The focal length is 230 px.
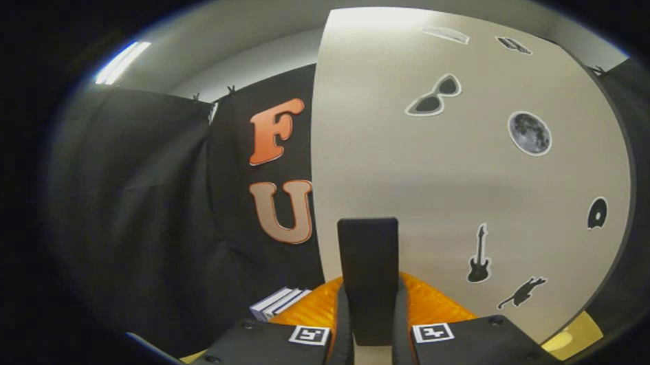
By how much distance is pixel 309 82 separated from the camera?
1.072m

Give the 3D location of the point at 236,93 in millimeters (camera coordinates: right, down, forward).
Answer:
(-654, -723, 1404)

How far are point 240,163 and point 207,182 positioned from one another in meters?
0.356

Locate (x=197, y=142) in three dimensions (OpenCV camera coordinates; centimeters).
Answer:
(-88.5, -32.1, 134.0)

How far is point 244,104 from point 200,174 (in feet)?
1.909

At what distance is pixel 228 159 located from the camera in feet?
4.186

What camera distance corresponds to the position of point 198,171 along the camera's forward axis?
1326 millimetres

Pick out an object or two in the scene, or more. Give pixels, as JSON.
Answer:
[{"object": "pale cabinet door", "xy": [478, 178]}, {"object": "yellow tabletop", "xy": [577, 337]}, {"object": "flat black handle", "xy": [368, 246]}]

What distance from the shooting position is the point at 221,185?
49.85 inches

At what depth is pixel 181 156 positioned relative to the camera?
122.1 cm

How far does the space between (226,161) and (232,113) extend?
0.394 metres

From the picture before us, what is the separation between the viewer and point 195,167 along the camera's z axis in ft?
4.294

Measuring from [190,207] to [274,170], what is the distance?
674 mm

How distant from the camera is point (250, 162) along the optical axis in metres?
1.170

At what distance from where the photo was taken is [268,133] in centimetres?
113.5
